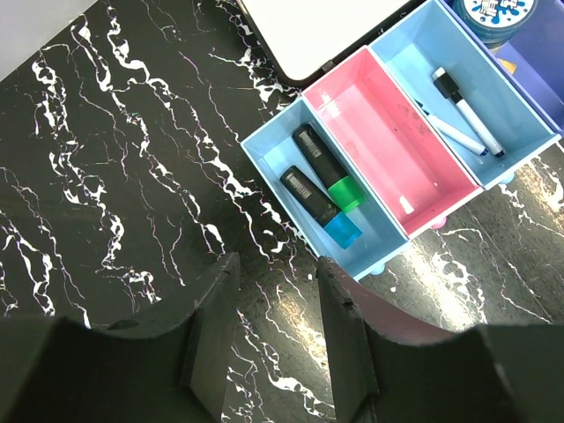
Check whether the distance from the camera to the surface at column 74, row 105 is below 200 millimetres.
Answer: no
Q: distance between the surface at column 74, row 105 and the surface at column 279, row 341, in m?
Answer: about 0.392 metres
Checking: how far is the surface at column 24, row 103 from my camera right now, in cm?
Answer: about 45.0 centimetres
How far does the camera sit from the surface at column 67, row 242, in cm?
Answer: about 43.1 centimetres
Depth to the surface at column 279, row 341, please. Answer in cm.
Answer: about 38.5 centimetres
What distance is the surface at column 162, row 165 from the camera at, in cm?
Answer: about 41.6 centimetres
